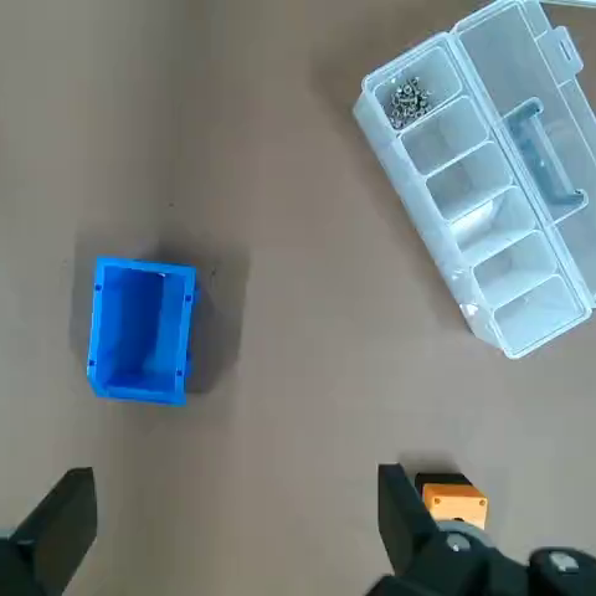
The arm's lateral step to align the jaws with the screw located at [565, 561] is 2.5 in to the right.
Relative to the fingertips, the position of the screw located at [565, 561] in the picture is lower.
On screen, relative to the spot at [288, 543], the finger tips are higher.
